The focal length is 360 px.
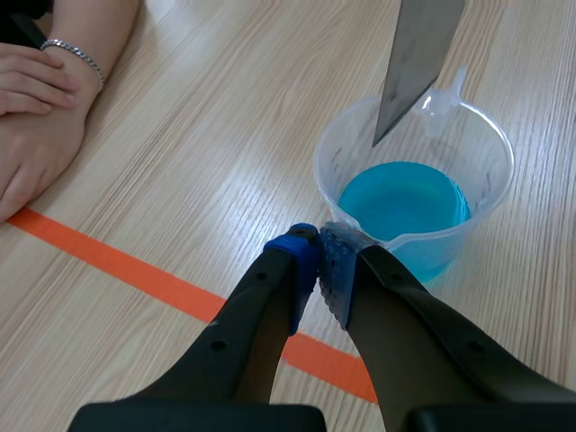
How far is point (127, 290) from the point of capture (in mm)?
267

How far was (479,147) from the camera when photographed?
7.34 inches

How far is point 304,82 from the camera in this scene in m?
0.34

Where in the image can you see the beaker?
(490, 193)

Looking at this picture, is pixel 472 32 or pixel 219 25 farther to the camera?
pixel 219 25

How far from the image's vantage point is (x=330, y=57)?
35.6 cm

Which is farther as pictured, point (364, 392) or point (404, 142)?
point (404, 142)

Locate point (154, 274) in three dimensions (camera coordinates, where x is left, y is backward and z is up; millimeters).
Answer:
(104, -269, -40)

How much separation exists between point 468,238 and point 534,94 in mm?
148

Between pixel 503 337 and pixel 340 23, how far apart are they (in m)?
0.34

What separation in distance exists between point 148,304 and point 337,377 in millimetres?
143

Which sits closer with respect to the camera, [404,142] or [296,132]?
[404,142]

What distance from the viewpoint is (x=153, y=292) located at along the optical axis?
0.26m

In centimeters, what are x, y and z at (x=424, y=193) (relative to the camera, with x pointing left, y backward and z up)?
(-8.9, -23.4, 2.0)

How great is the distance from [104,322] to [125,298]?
2.2 centimetres

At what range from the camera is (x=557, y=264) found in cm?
21.5

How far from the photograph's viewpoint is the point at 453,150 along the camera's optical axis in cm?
20.8

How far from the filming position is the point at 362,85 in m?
0.33
